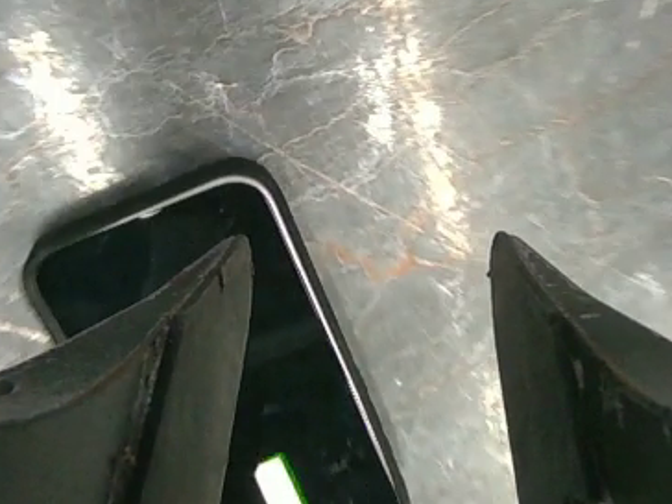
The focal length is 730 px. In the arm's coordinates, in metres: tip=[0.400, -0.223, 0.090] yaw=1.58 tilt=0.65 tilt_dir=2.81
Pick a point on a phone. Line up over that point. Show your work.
Phone: at (316, 493)
Where the gripper would land: (312, 158)
Gap right in the image ≈ -0.003 m
Gap up in the image ≈ -0.115 m
Image right, in the arm's axes = (cos(yaw), sin(yaw)) = (cos(1.58), sin(1.58)) = (-0.009, 1.000)
Image up, in the arm's axes = (-sin(yaw), cos(yaw)) = (-1.000, -0.009)
Move = gap right × image right + gap up × image up = -0.003 × (-0.009, 1.000) + (-0.115) × (-1.000, -0.009) = (0.115, -0.002) m
New position = tip + move = (0.400, -0.223) + (0.115, -0.002) = (0.515, -0.225) m
Distance to move = √(0.115² + (-0.002)²) = 0.115 m
Lined up before the move (within 0.02 m)? 0.115 ≥ 0.02, so no
